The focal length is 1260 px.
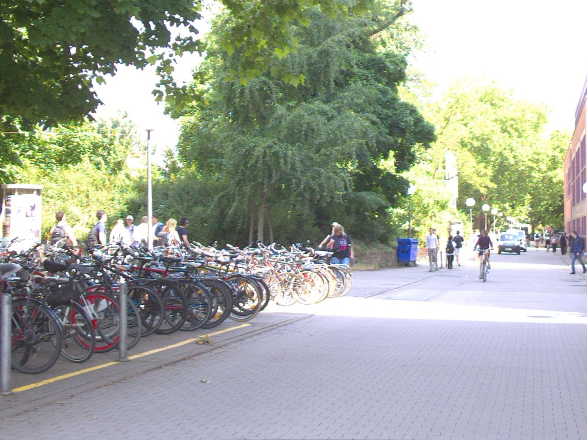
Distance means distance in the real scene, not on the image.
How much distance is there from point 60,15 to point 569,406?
533 cm

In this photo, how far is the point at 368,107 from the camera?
5171 centimetres

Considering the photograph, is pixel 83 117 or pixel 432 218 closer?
pixel 83 117

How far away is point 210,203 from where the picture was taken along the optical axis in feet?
151

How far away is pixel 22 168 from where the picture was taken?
39929mm

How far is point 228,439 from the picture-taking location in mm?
8708

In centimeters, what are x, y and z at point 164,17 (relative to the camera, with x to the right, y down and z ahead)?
(-112, -174, 1091)

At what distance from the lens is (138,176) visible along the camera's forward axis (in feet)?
153

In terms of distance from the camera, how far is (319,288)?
24736mm

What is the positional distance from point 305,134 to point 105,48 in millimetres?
32110

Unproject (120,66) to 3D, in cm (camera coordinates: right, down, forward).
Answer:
(-163, -144, 1188)

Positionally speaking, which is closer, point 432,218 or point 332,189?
point 332,189

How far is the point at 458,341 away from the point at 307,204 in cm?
2629

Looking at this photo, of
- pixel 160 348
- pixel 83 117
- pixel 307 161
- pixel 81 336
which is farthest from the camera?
pixel 307 161

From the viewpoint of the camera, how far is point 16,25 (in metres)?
12.0

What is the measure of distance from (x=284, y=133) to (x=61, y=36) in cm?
3271

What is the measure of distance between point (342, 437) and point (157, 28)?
4158 millimetres

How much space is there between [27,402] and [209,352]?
4.59m

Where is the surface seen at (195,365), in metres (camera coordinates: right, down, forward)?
(-1.04, 1.53, 13.38)

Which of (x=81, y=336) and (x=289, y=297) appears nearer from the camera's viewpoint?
(x=81, y=336)

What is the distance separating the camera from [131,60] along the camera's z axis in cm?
1099

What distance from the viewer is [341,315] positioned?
21539mm

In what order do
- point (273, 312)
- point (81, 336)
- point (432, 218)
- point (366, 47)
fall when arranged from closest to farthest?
1. point (81, 336)
2. point (273, 312)
3. point (366, 47)
4. point (432, 218)
